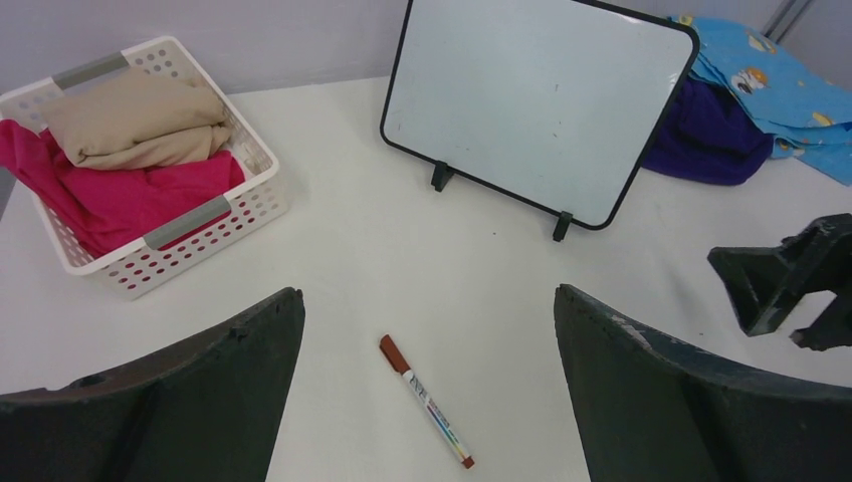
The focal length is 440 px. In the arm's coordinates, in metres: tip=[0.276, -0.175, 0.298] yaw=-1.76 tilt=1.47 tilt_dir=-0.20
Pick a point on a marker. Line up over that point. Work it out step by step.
Marker: pixel (389, 348)
Going straight down, the gripper lands at: (421, 440)
Gap right in the picture ≈ -0.032 m
Gap up in the picture ≈ 0.079 m
Picture right, in the arm's axes = (cos(yaw), sin(yaw)) = (cos(-1.76), sin(-1.76)) = (-0.188, -0.982)
Picture up, in the arm's axes = (-sin(yaw), cos(yaw)) = (0.982, -0.188)
Move = gap right · picture right + gap up · picture up = -0.032 · (-0.188, -0.982) + 0.079 · (0.982, -0.188) = (0.084, 0.017) m
Target = tip + move = (0.276, -0.175) + (0.084, 0.017) = (0.360, -0.158) m
Distance to move = √(0.084² + 0.017²) = 0.086 m
Lined up to begin with (within 0.02 m)? 0.086 ≥ 0.02, so no
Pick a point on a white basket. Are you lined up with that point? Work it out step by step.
White basket: pixel (140, 265)
Going straight down, the gripper lands at: (421, 440)
Gap right in the picture ≈ -0.274 m
Gap up in the picture ≈ 0.148 m
Picture right, in the arm's axes = (cos(yaw), sin(yaw)) = (cos(-1.76), sin(-1.76)) = (-0.188, -0.982)
Picture up, in the arm's axes = (-sin(yaw), cos(yaw)) = (0.982, -0.188)
Move = gap right · picture right + gap up · picture up = -0.274 · (-0.188, -0.982) + 0.148 · (0.982, -0.188) = (0.197, 0.241) m
Target = tip + move = (0.276, -0.175) + (0.197, 0.241) = (0.473, 0.066) m
Distance to move = √(0.197² + 0.241²) = 0.311 m
Lined up (within 0.02 m)? 0.311 ≥ 0.02, so no
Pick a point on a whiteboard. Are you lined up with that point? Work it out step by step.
Whiteboard: pixel (537, 80)
Going straight down, the gripper lands at: (421, 440)
Gap right in the picture ≈ 0.117 m
Gap up in the picture ≈ 0.319 m
Picture right, in the arm's axes = (cos(yaw), sin(yaw)) = (cos(-1.76), sin(-1.76)) = (-0.188, -0.982)
Picture up, in the arm's axes = (-sin(yaw), cos(yaw)) = (0.982, -0.188)
Move = gap right · picture right + gap up · picture up = 0.117 · (-0.188, -0.982) + 0.319 · (0.982, -0.188) = (0.291, -0.175) m
Target = tip + move = (0.276, -0.175) + (0.291, -0.175) = (0.567, -0.350) m
Distance to move = √(0.291² + (-0.175)²) = 0.340 m
Lined up (within 0.02 m)? 0.340 ≥ 0.02, so no
